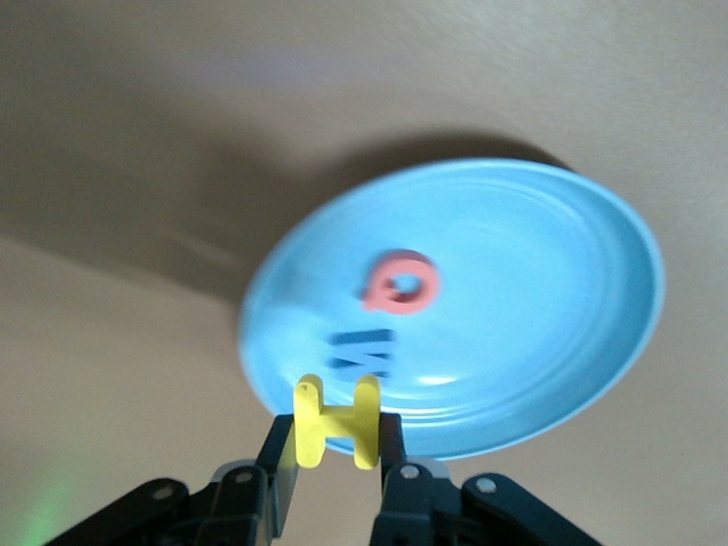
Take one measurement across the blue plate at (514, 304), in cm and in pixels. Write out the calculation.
True size ≈ 18.6 cm
Edges: (243, 308), (660, 308)
Size in pixels = 660 - 243 = 417 px
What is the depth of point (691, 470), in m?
0.352
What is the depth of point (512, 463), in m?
0.325
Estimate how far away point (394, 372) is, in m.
0.243
